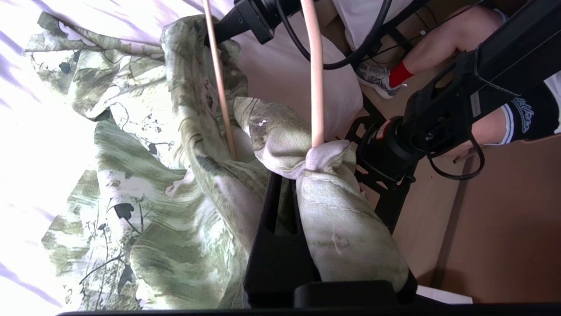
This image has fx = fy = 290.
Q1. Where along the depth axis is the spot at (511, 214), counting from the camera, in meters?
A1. 1.507 meters.

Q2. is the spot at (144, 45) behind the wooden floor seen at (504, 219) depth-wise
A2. no

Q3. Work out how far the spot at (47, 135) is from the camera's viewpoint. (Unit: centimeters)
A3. Approximately 33.1 centimeters.

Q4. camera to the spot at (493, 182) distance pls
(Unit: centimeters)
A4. Estimated at 164.8 centimeters.

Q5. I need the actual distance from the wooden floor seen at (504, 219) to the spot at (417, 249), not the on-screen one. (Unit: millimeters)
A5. Straight line: 507 millimeters.

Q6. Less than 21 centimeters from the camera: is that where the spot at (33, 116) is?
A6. no

